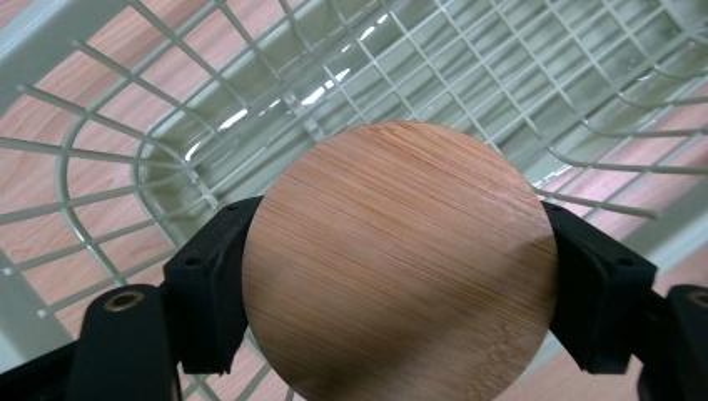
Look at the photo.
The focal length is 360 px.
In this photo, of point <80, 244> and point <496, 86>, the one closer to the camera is point <80, 244>.
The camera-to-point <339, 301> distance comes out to 73 mm.
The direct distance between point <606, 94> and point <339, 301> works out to 278 mm.
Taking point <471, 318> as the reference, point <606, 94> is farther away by 184 mm.
